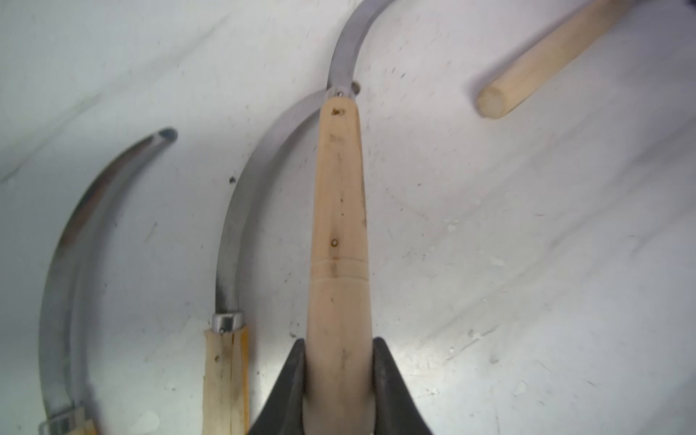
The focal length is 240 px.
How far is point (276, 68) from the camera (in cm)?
17.4
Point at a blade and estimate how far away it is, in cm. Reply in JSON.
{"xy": [61, 399], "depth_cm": 13.9}
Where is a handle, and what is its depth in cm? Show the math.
Pixel: (593, 20)
Edges: (542, 39), (564, 66)
Size in pixels = sqrt((564 - 542)^2 + (66 - 39)^2) = 35 px
Physical size ≈ 2.3 cm
Distance = focal length * physical size / size in pixels = 240 * 2.3 / 35 = 15.8 cm
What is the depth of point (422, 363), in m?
0.15
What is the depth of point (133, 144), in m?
0.16
